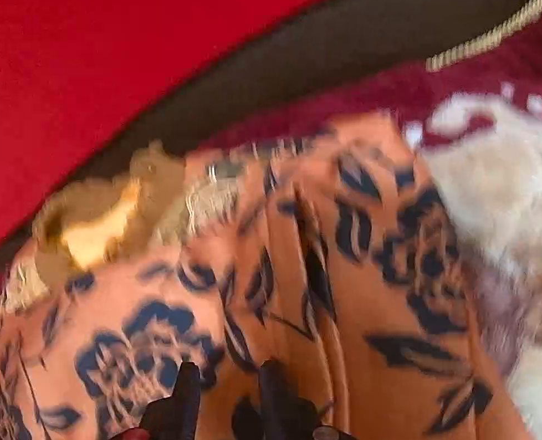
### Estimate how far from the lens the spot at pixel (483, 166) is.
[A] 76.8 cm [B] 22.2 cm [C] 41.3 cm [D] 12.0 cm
B

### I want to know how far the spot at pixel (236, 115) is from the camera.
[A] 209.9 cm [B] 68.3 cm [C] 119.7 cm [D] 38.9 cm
D

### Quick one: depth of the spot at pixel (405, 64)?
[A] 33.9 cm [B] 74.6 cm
A

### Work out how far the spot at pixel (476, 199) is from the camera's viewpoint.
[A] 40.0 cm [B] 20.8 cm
B

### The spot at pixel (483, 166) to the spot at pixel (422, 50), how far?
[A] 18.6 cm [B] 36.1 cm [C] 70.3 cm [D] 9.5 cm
A

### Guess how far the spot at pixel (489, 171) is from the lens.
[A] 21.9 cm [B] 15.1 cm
A

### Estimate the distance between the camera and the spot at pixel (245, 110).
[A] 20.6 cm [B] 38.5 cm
B

